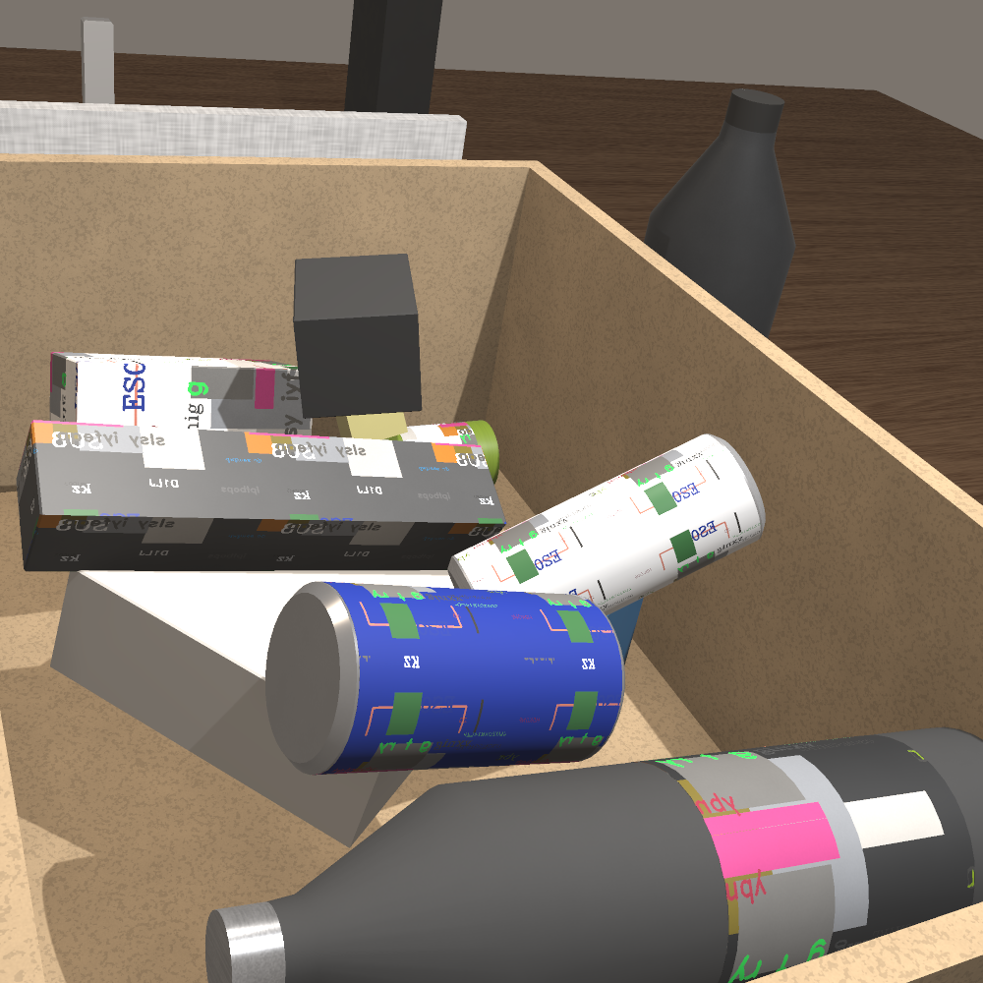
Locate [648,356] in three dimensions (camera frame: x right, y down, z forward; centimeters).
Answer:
(9.1, -7.8, 70.0)

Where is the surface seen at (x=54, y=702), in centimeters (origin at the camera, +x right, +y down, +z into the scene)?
(-22.7, 11.0, 62.9)

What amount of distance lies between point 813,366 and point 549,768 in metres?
2.77

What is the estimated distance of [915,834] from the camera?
439 mm

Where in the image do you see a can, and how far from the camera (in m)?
(439,678), 0.409 m

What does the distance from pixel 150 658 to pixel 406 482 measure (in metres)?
0.13

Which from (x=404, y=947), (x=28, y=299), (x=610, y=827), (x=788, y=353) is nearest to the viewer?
(x=404, y=947)

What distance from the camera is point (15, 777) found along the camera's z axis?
58.3 centimetres

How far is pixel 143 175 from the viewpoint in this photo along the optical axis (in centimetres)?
70.2

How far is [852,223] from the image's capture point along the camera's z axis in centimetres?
436.7

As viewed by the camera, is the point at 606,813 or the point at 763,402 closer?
the point at 606,813

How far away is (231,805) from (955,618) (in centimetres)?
34.7

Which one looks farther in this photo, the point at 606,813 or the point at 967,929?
the point at 606,813

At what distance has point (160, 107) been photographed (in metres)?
1.04

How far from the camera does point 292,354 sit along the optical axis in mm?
808

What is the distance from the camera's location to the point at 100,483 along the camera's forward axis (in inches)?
18.65

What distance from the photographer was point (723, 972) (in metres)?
0.40

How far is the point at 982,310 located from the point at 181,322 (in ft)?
11.63
